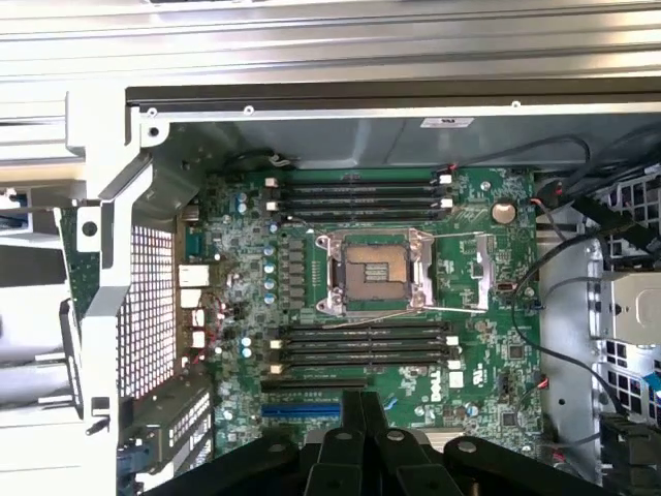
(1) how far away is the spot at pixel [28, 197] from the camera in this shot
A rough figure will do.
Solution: 0.33 meters
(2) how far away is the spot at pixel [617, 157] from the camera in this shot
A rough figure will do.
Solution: 0.31 meters
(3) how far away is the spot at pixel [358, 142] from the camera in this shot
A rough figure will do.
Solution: 0.29 meters
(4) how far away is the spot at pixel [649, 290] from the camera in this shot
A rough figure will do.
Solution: 0.27 meters
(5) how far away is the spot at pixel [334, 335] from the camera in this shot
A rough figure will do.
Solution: 0.35 meters
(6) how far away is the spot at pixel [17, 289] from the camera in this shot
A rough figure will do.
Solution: 0.36 meters
